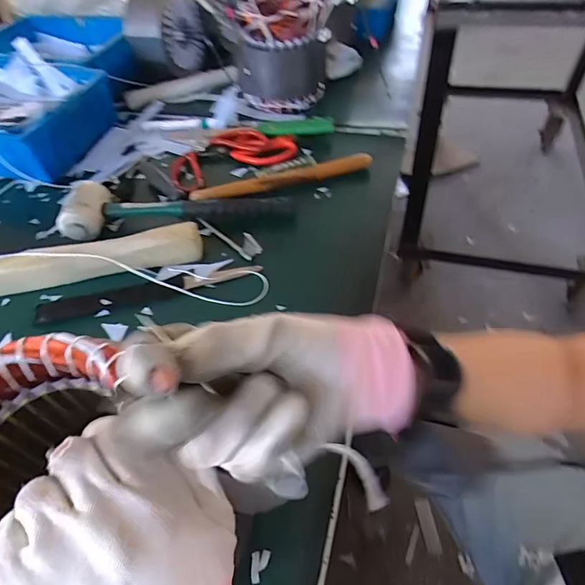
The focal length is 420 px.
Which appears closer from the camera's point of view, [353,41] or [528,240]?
[353,41]

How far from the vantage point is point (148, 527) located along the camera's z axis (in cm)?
17.7

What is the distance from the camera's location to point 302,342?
0.638ft

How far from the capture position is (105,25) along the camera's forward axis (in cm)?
78.2

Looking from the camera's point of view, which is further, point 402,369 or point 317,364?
point 402,369

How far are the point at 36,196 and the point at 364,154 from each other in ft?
1.516

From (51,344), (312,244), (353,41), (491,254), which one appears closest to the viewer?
(51,344)

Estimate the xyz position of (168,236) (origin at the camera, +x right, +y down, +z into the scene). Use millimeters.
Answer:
(-135, -61, 459)

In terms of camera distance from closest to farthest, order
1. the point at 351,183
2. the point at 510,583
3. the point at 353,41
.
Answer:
the point at 510,583, the point at 351,183, the point at 353,41

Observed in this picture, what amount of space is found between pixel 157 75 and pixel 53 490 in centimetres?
76.6

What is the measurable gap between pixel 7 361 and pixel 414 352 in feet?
0.784

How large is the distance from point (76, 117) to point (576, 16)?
85.7cm

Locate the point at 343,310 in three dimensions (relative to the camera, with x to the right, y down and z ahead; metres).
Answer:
(0.090, 0.031, 0.735)

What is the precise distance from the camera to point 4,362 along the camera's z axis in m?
0.241

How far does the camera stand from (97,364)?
0.780 feet

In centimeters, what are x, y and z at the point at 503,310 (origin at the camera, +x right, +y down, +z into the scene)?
(65.0, 5.4, 129.0)

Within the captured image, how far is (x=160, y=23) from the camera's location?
26.90 inches

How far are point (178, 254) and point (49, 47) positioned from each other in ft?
2.053

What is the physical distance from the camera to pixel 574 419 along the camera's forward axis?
0.305 metres

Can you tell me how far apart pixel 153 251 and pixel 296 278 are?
287 mm

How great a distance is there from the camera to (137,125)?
68.1cm

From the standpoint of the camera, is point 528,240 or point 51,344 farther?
point 528,240

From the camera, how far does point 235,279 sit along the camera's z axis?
0.468 m
